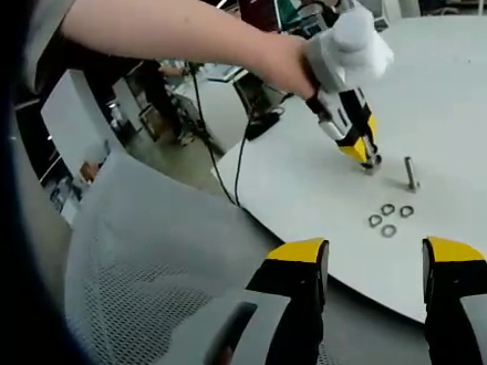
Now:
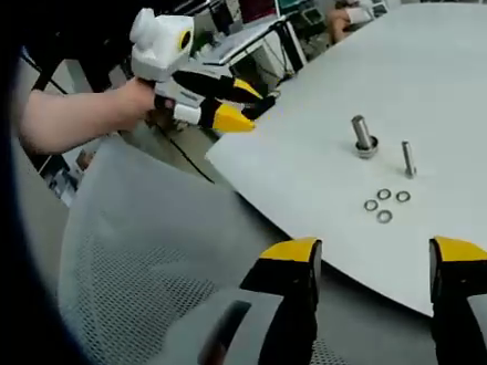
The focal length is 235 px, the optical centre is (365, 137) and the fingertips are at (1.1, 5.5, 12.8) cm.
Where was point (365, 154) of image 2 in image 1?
[369, 170]
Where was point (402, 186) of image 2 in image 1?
[405, 201]
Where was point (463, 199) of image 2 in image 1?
[466, 211]
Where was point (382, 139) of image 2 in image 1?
[385, 156]
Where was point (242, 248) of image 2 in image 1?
[249, 263]
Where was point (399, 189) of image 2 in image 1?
[402, 204]
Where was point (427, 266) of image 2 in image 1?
[421, 267]
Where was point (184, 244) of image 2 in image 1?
[190, 258]
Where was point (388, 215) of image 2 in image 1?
[392, 230]
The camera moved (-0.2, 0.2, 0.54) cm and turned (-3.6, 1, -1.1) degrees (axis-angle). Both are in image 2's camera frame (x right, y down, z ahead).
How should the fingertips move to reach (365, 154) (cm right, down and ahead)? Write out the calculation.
Same point in image 1: (369, 170)
Lens distortion: small
Corrected for the turn = (369, 170) rotated by (3.6, -1, 1.1) degrees = (364, 155)
Parallax in x = 364 - 365 = -1 px, too small to triangulate
Depth ≈ 35.7 cm
Right of the camera = (x - centre x) * depth / focal length = (365 - 365) * 35.7 / 235 = 0.0 cm
Down from the camera = (y - centre y) * depth / focal length = (154 - 137) * 35.7 / 235 = 2.6 cm
Offset = (right, down, depth) - fingertips = (0.0, 2.6, 35.7) - (1.1, 5.5, 12.8) = (-1.1, -2.9, 22.9) cm
Between the fingers? no
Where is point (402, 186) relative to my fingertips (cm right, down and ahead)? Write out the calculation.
Same point in image 1: (405, 201)
Lens distortion: small
Corrected for the turn = (405, 201) rotated by (3.6, -1, 1.1) degrees = (399, 186)
Parallax in x = 399 - 402 = -3 px, too small to triangulate
Depth ≈ 30.6 cm
Right of the camera = (x - centre x) * depth / focal length = (402 - 365) * 30.6 / 235 = 4.8 cm
Down from the camera = (y - centre y) * depth / focal length = (186 - 137) * 30.6 / 235 = 6.4 cm
Offset = (right, down, depth) - fingertips = (4.8, 6.4, 30.6) - (1.1, 5.5, 12.8) = (3.7, 0.9, 17.8) cm
Between the fingers? no
